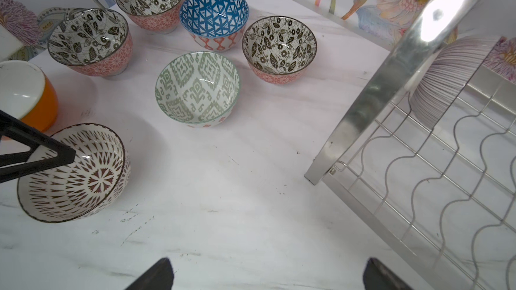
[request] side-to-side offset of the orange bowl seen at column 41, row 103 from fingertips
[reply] I'd say 30.6 centimetres to the left.
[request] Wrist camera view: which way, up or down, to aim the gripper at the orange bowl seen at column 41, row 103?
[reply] Up.
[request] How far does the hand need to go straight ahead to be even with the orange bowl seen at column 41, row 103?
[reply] Around 21.2 centimetres to go.
